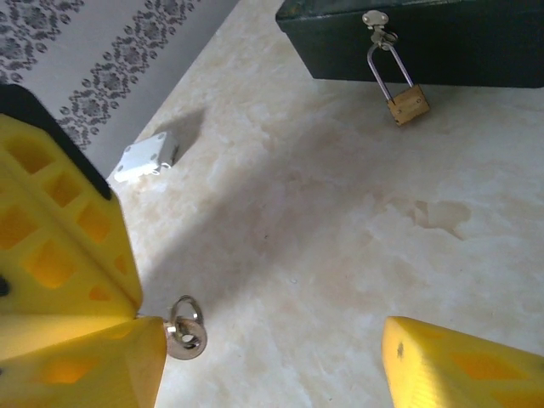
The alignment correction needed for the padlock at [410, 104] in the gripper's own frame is 11.8 centimetres to the right and 2.5 centimetres up.
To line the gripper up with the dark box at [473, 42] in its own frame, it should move 14.7 centimetres to the right and 7.3 centimetres up.
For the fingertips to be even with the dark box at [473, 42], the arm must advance 20.4 centimetres.
